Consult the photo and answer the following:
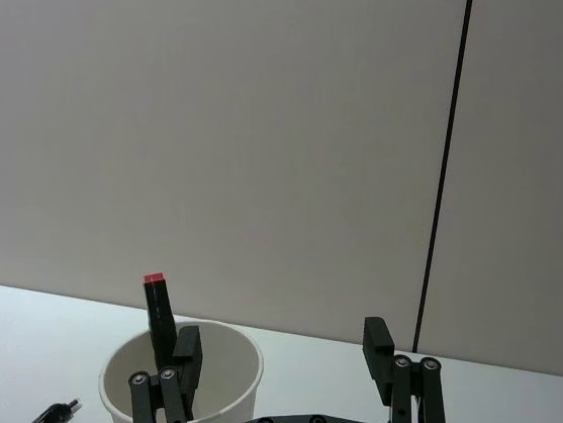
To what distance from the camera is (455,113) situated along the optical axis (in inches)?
12.90

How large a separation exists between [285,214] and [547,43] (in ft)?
0.820

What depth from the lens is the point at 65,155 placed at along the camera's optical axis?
1.425ft

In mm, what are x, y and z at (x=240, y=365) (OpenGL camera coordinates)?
(-26, -96, -245)

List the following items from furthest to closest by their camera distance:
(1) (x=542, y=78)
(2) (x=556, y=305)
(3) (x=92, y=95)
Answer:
(3) (x=92, y=95)
(2) (x=556, y=305)
(1) (x=542, y=78)

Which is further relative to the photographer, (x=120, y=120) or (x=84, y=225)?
(x=84, y=225)

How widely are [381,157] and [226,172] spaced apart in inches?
5.84

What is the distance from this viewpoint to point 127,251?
45.7cm

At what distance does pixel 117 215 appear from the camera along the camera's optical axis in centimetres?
44.4

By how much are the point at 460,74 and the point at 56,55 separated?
382 mm

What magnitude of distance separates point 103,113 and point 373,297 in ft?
1.092

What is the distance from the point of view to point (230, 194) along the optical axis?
0.402 m

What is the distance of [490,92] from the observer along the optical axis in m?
0.316

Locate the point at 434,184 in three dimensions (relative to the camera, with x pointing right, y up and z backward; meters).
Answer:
(0.133, 0.023, -0.350)

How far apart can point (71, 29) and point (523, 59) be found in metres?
0.402

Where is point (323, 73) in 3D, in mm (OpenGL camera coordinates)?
(36, 118, -343)

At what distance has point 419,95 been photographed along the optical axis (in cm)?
33.0

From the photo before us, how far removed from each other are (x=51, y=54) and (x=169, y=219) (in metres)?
0.205

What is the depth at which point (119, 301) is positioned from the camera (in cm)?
48.2

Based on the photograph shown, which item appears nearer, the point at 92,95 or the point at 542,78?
the point at 542,78

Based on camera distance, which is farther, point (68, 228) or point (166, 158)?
point (68, 228)

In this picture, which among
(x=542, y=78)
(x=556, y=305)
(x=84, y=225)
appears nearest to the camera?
(x=542, y=78)

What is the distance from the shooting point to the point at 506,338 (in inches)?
14.95
